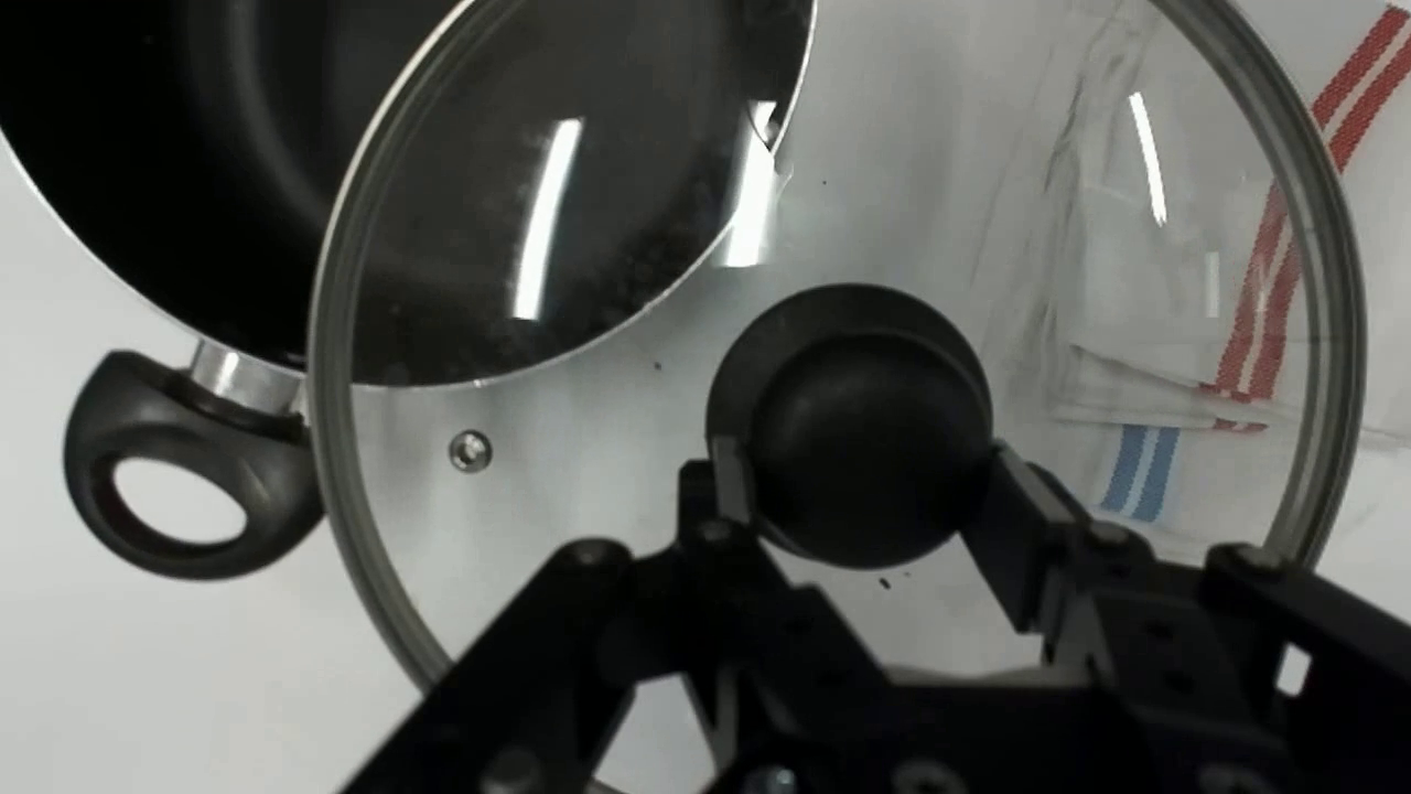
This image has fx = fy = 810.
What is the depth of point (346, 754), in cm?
39.3
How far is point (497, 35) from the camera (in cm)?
20.7
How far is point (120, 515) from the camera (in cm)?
26.2
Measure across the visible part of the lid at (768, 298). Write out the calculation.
True size ≈ 24.7 cm
Edges: (311, 362), (1347, 218)
Size in pixels = √((1347 - 311)² + (362 - 218)²) = 1046 px
